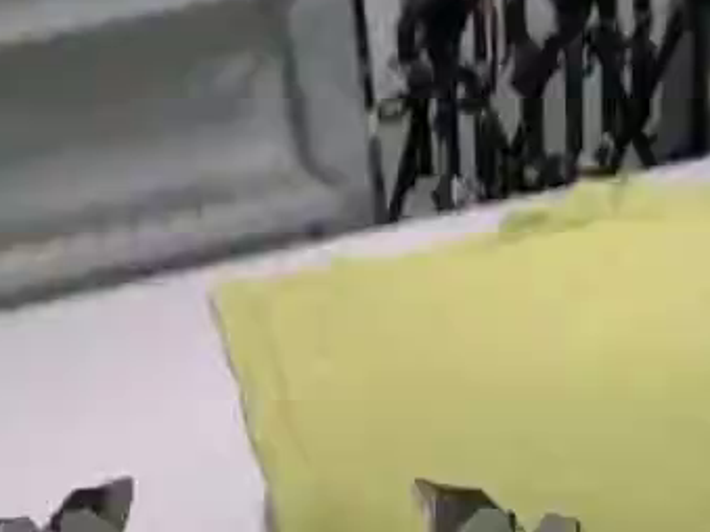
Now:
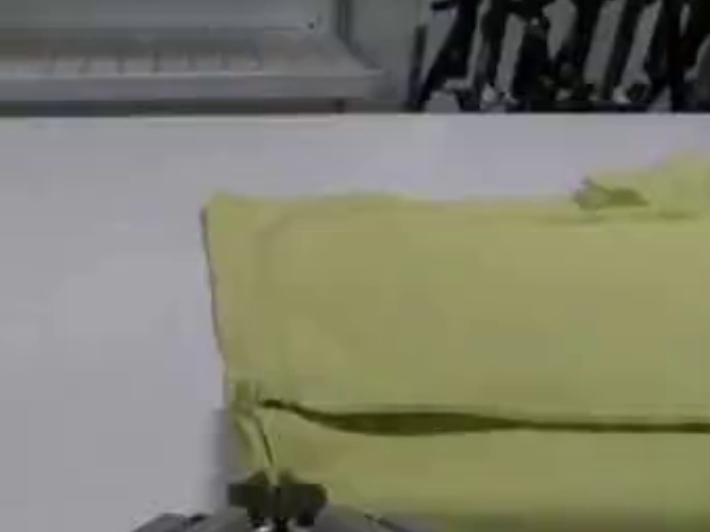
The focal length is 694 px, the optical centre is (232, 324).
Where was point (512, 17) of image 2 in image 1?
[461, 113]
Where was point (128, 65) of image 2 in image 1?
[107, 234]
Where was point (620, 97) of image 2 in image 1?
[588, 162]
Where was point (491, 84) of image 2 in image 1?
[458, 177]
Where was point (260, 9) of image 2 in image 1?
[225, 156]
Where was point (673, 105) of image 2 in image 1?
[641, 159]
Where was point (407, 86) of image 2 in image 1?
[372, 197]
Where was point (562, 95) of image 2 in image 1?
[529, 173]
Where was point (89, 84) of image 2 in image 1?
[71, 260]
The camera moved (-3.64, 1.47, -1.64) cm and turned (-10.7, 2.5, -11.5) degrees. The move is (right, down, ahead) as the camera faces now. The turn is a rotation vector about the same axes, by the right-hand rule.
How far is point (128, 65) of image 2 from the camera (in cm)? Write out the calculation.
Match in image 1: (107, 234)
Lens distortion: small
Without the rotation = (107, 234) rotated by (10.7, -2.5, 11.5) degrees = (104, 69)
Shift in x = 104 − 128 = -24 px
Pixels from centre = 104 − 232 = -128 px
Depth = (focal length × move right − pixels from centre × move ahead) ÷ shift = (694 × (-3.64) − (-128) × (-1.64)) ÷ (-24) = (-2526.16 − 209.92) ÷ (-24) = -2736.08 ÷ (-24) = 114.0 cm
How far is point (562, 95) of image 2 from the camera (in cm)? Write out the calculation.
Match in image 1: (529, 173)
Lens distortion: small
Without the rotation = (529, 173) rotated by (10.7, -2.5, 11.5) degrees = (546, 98)
Shift in x = 546 − 562 = -16 px
Pixels from centre = 546 − 232 = 314 px
Depth = (focal length × move right − pixels from centre × move ahead) ÷ shift = (694 × (-3.64) − 314 × (-1.64)) ÷ (-16) = (-2526.16 − (-514.96)) ÷ (-16) = -2011.2 ÷ (-16) = 125.7 cm
